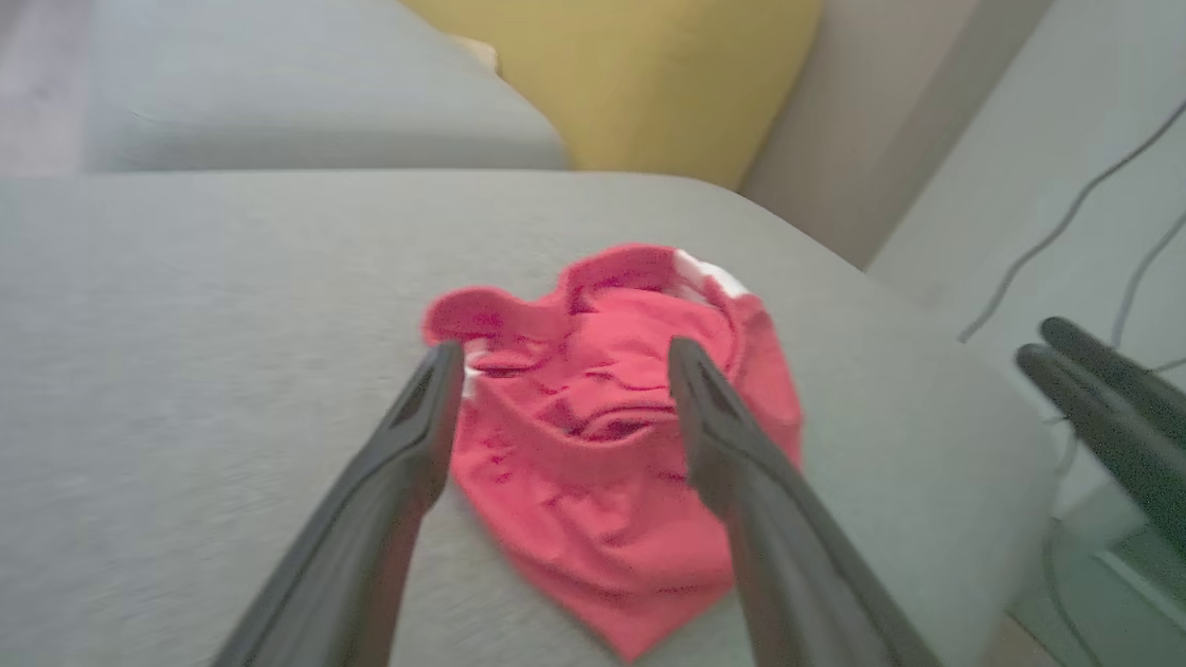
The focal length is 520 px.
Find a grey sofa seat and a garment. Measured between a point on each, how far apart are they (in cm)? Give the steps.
Grey sofa seat: at (155, 349), depth ≈ 21.7 cm
Garment: at (569, 450), depth ≈ 18.8 cm
Difference in the image plane ≈ 18.0 cm
Depth difference = 21.7 - 18.8 = 2.9 cm
Total distance = sqrt(difference in the image plane^2 + depth difference^2) = sqrt(18.0^2 + 2.9^2) = 18.2 cm
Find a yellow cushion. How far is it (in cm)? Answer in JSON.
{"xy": [644, 5], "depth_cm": 69.0}
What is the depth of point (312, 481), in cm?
19.4
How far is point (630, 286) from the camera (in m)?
0.261
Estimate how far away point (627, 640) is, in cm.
18.3
